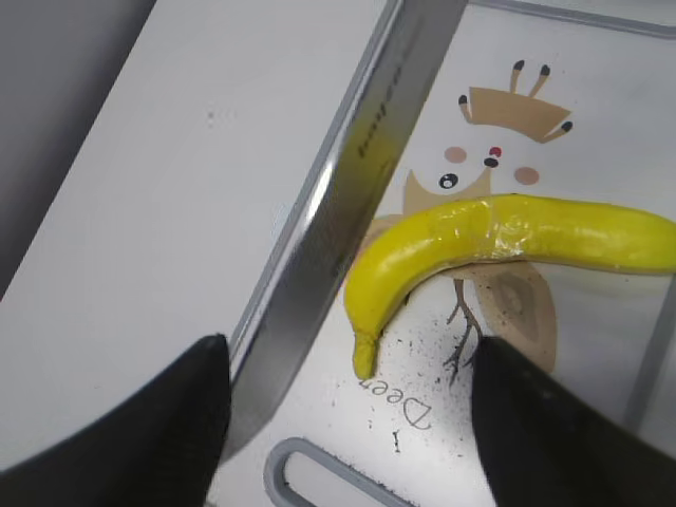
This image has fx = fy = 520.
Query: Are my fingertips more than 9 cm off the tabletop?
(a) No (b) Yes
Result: b
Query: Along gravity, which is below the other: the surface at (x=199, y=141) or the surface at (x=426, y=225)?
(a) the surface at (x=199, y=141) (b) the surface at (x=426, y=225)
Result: a
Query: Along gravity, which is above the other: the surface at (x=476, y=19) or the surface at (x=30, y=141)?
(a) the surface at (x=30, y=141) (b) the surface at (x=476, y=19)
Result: a
